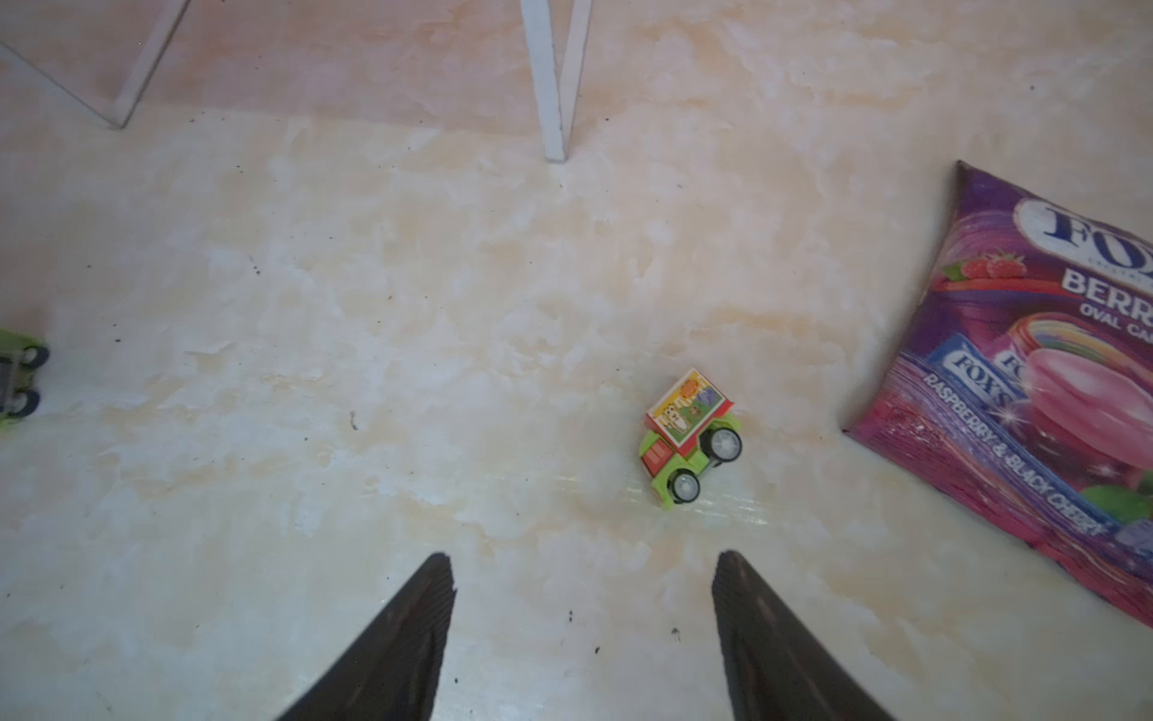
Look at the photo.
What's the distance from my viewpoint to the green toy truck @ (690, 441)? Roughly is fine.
17 cm.
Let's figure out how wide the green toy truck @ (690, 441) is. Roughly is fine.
4 cm.
